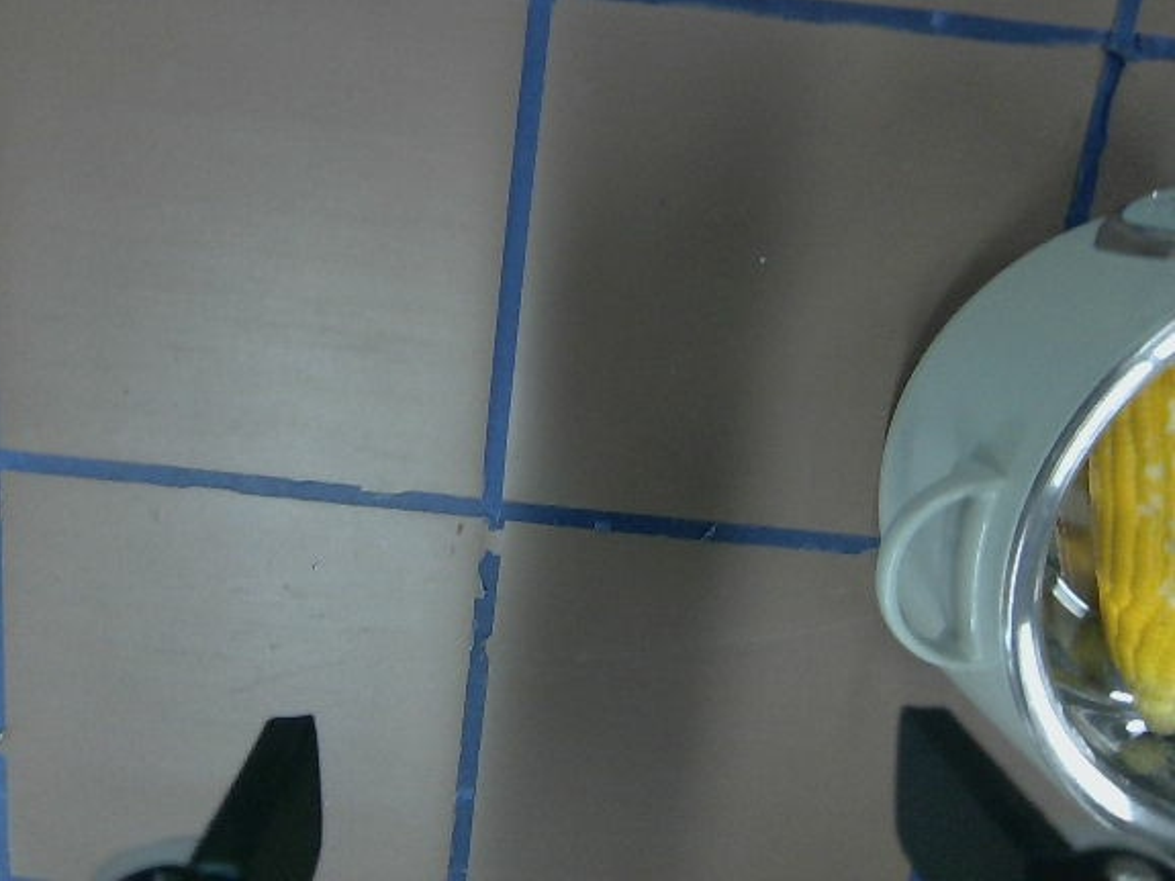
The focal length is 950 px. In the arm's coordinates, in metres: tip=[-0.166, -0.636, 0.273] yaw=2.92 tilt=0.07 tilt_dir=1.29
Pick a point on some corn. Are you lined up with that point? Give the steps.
Corn: pixel (1131, 462)
Going straight down, the gripper lands at: (559, 408)
Error right in the picture ≈ 0.212 m
Error up in the picture ≈ -0.008 m
Picture right, in the arm's axes = (cos(yaw), sin(yaw)) = (cos(2.92), sin(2.92)) = (-0.976, 0.220)
Picture up, in the arm's axes = (-sin(yaw), cos(yaw)) = (-0.220, -0.976)
Move = error right · picture right + error up · picture up = 0.212 · (-0.976, 0.220) + (-0.008) · (-0.220, -0.976) = (-0.205, 0.054) m
New position = tip + move = (-0.166, -0.636) + (-0.205, 0.054) = (-0.371, -0.582) m
Distance to move = √((-0.205)² + 0.054²) = 0.212 m
Lined up (within 0.02 m)? 0.212 ≥ 0.02, so no
